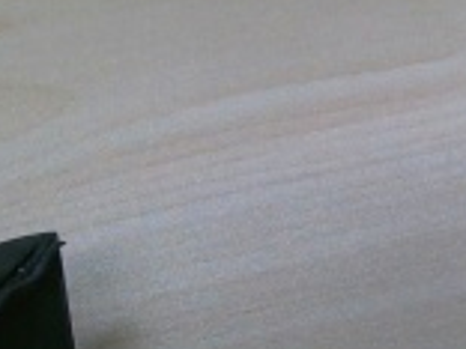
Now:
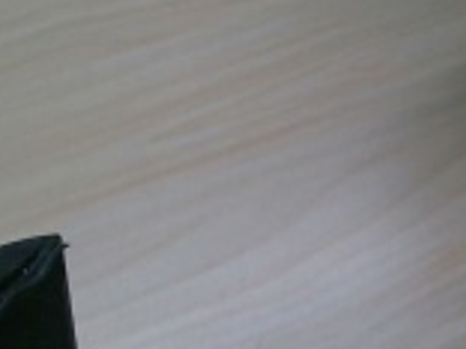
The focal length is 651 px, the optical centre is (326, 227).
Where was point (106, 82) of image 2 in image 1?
out of view
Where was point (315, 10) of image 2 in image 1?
out of view
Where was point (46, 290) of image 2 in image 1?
on the gripper
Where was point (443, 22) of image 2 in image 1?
out of view
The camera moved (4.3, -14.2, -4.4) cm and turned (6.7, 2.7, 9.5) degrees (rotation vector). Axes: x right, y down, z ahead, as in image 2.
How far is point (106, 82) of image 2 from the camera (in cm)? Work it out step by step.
In image 1: out of view, so can't triangulate
Estimated depth ≈ 29.7 cm
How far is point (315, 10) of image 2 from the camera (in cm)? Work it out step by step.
In image 1: out of view, so can't triangulate
Estimated depth ≈ 31.7 cm
